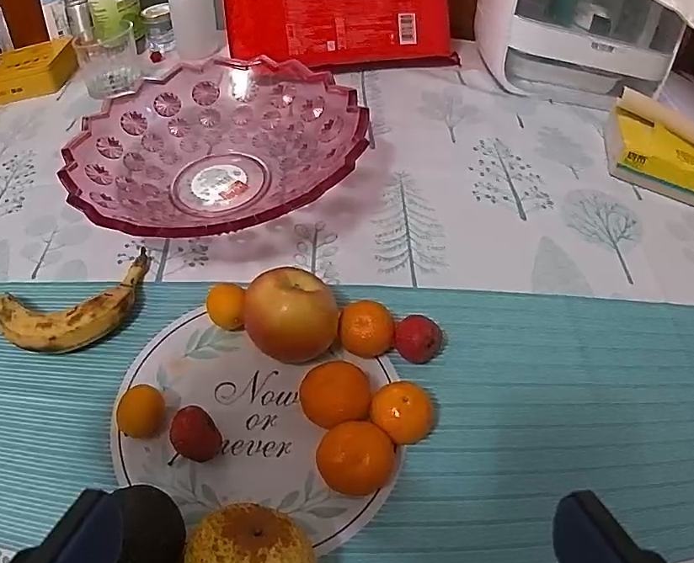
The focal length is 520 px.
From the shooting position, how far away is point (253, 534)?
0.784ft

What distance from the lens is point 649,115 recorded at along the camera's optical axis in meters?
0.490

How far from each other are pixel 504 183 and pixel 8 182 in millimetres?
541

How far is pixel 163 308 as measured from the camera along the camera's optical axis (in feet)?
1.265

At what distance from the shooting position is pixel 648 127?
0.501 meters

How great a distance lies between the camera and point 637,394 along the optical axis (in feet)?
1.153

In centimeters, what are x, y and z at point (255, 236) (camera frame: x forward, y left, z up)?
(43.6, 7.8, 3.9)

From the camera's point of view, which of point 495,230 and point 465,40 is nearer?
point 495,230

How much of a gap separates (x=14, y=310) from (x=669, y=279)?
0.581 meters

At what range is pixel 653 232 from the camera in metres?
0.470

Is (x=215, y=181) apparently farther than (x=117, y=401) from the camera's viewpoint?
Yes

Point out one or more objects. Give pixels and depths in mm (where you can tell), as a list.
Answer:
- spotted banana [71, 316]: 342 mm
- dark avocado [141, 542]: 231 mm
- white plate [244, 422]: 329 mm
- empty pink glass bowl [215, 148]
- apple [292, 312]: 321 mm

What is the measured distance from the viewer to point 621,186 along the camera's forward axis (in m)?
0.514

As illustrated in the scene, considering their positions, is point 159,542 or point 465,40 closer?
point 159,542

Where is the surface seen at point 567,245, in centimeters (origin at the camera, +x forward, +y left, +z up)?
(44.8, -20.4, 3.7)

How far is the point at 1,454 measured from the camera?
299 millimetres

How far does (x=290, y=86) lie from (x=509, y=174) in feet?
0.790

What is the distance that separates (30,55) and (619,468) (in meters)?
0.874
